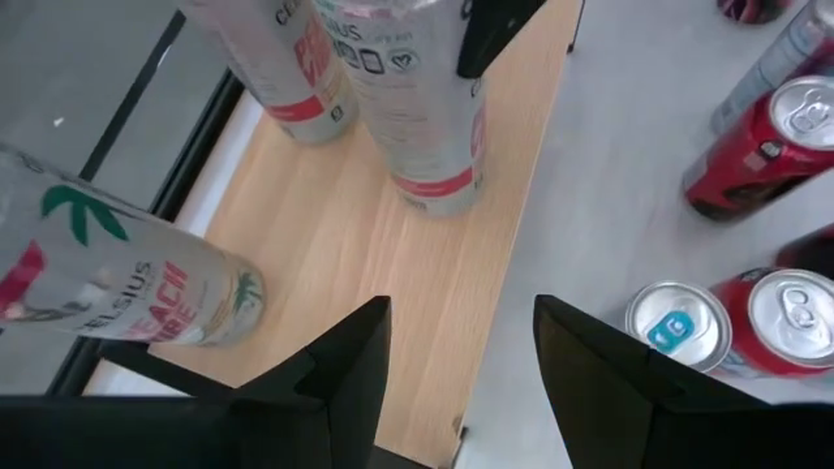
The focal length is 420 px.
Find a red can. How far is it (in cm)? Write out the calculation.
Location: (772, 151)
Opposite edges: (745, 113), (789, 189)
Apparent size = √((789 − 745)² + (189 − 113)²) = 88 px
Actual size ≈ 6.2 cm
Distance from the camera = focal length × actual size / apparent size = 420 × 6.2 / 88 = 29.6 cm
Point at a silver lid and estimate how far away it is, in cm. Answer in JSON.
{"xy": [675, 314], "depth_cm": 23.1}
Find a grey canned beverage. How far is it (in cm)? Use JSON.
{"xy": [798, 56], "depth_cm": 29.8}
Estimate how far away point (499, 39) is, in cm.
13.1
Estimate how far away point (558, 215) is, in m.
0.40
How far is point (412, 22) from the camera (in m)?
0.11
